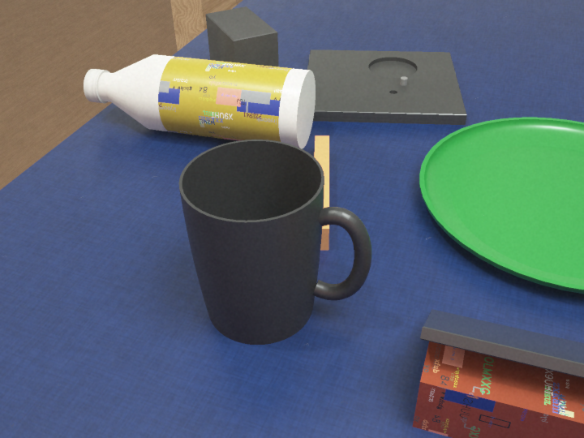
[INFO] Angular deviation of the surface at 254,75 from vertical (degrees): 75
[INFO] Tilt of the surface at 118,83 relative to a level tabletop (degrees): 55
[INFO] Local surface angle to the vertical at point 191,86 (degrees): 44
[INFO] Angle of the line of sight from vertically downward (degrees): 52
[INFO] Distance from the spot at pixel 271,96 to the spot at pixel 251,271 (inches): 9
